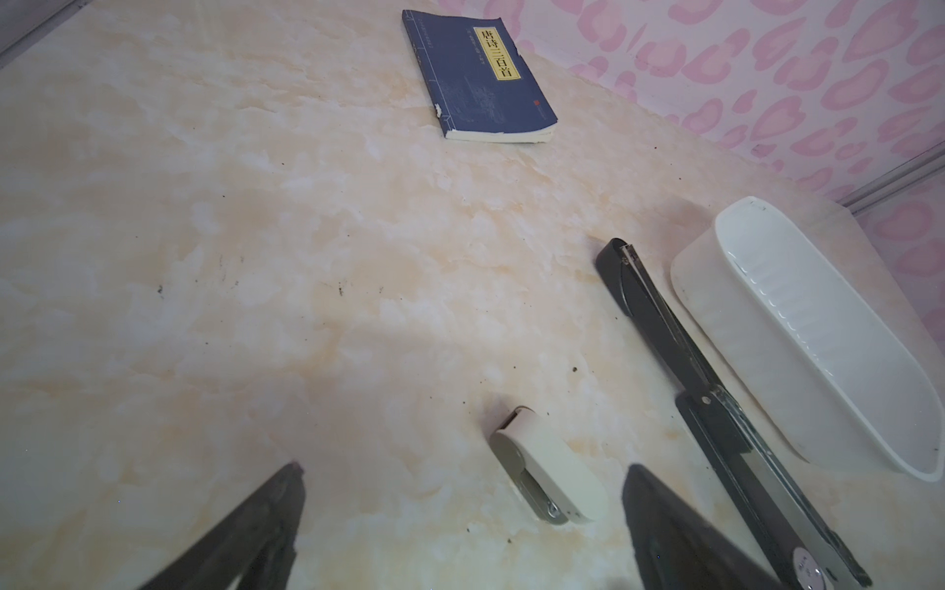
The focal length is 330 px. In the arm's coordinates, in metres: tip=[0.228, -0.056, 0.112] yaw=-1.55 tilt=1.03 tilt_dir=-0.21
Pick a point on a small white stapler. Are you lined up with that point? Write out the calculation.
Small white stapler: pixel (559, 486)
Going straight down, the gripper lands at: (388, 492)
Gap right in the picture ~ 0.083 m
Gap up in the picture ~ 0.001 m
Picture right, in the arm's axes = (cos(yaw), sin(yaw)) = (cos(-1.55), sin(-1.55)) = (0.021, -1.000)
Picture up, in the arm's axes = (-sin(yaw), cos(yaw)) = (1.000, 0.021)
Move = gap right * picture right + gap up * picture up = 0.083 * (0.021, -1.000) + 0.001 * (1.000, 0.021) = (0.003, -0.083) m
Target = tip + move = (0.228, -0.056) + (0.003, -0.083) = (0.231, -0.139) m
Distance to move = sqrt(0.003**2 + (-0.083)**2) = 0.083 m
Lined up (within 0.02 m)? 0.083 >= 0.02, so no
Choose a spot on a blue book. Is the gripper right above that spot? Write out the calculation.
Blue book: pixel (490, 103)
Going straight down, the gripper lands at: (388, 492)
Gap right in the picture ~ 0.072 m
Gap up in the picture ~ 0.343 m
Picture right, in the arm's axes = (cos(yaw), sin(yaw)) = (cos(-1.55), sin(-1.55)) = (0.021, -1.000)
Picture up, in the arm's axes = (-sin(yaw), cos(yaw)) = (1.000, 0.021)
Move = gap right * picture right + gap up * picture up = 0.072 * (0.021, -1.000) + 0.343 * (1.000, 0.021) = (0.345, -0.065) m
Target = tip + move = (0.228, -0.056) + (0.345, -0.065) = (0.573, -0.121) m
Distance to move = sqrt(0.345**2 + (-0.065)**2) = 0.351 m
Lined up (within 0.02 m)? 0.351 >= 0.02, so no
